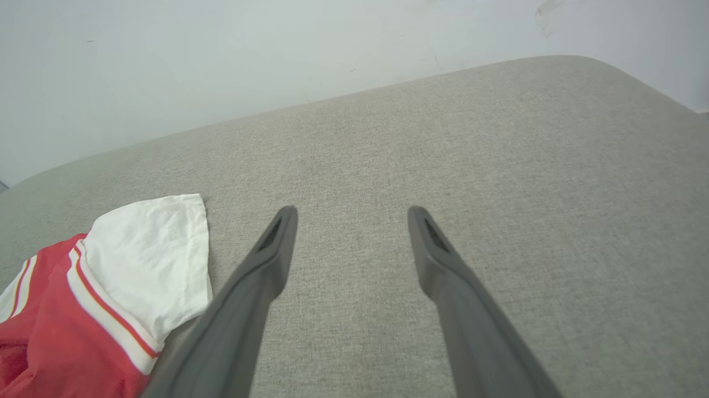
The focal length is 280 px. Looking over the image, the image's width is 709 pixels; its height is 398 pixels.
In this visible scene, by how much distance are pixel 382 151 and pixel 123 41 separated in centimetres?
57.8

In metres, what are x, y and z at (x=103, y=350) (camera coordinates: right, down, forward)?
(-0.158, 0.096, 0.165)

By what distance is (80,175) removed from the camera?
0.424 meters

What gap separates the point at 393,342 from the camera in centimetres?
16.3

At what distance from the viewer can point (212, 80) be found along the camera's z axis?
559 mm

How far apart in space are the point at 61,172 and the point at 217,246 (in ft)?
1.532

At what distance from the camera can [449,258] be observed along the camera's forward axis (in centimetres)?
8.2

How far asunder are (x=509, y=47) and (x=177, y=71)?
2.142ft

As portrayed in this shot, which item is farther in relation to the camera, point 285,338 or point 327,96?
point 327,96

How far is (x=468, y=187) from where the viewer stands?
230 mm

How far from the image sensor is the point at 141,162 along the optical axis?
0.398 m

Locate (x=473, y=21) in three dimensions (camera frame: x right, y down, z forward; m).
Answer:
(0.216, -0.321, 0.498)

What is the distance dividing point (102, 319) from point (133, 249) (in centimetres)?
5.8

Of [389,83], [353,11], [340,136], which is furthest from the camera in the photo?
[389,83]

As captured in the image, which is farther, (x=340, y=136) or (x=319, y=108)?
(x=319, y=108)

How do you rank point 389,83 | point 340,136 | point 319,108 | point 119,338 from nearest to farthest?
point 119,338 < point 340,136 < point 319,108 < point 389,83

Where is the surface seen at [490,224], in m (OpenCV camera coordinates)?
(0.098, 0.018, 0.203)

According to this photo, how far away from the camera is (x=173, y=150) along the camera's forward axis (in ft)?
1.320

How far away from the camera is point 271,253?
0.082 meters

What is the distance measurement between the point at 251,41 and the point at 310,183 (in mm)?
402

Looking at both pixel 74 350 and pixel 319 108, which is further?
pixel 319 108

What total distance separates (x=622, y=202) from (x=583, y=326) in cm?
10.4

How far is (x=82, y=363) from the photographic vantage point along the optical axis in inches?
6.09
